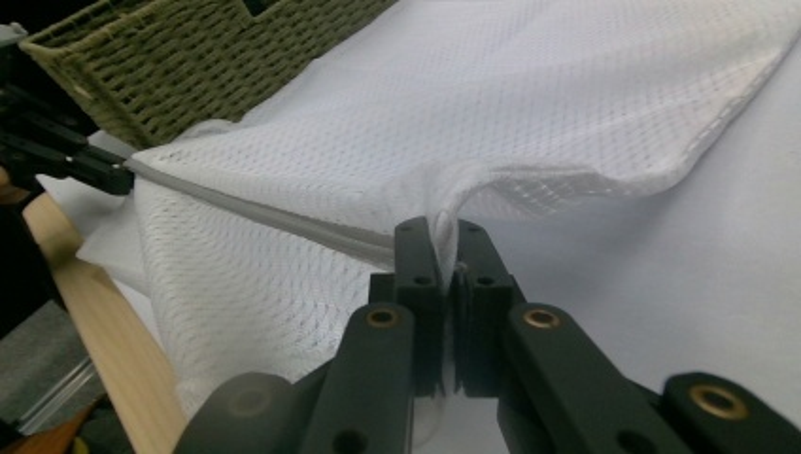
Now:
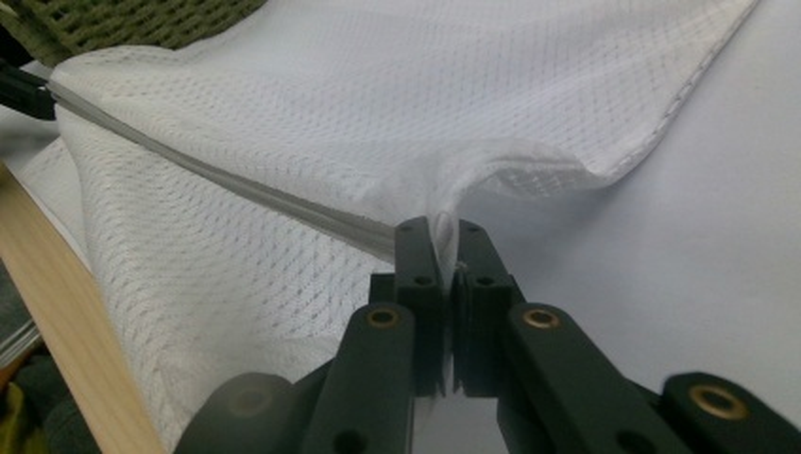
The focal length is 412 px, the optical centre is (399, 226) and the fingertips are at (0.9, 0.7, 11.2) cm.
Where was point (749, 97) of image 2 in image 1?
[781, 161]
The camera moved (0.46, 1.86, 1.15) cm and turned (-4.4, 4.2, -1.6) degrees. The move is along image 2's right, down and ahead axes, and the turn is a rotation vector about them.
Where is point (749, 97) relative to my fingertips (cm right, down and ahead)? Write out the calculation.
In image 1: (781, 161)
Lens distortion: small
With the camera's turn undone = (781, 161) rotated by (4.4, -4.2, 1.6) degrees = (735, 143)
Disparity in y = 143 − 97 = 46 px
Pixels from centre = 143 − 226 = -83 px
Depth = (focal length × move down − pixels from centre × move ahead) / disparity = (412 × 1.86 − (-83) × 1.15) / 46 = (766.32 − (-95.45)) / 46 = 861.77 / 46 = 18.7 cm
Right of the camera = (x − centre x) × depth / focal length = (749 − 399) × 18.7 / 412 = 15.9 cm
Down from the camera = (y − centre y) × depth / focal length = (97 − 226) × 18.7 / 412 = -5.9 cm
Offset = (right, down, depth) − fingertips = (15.9, -5.9, 18.7) − (0.9, 0.7, 11.2) = (15.0, -6.6, 7.5) cm
Between the fingers? no
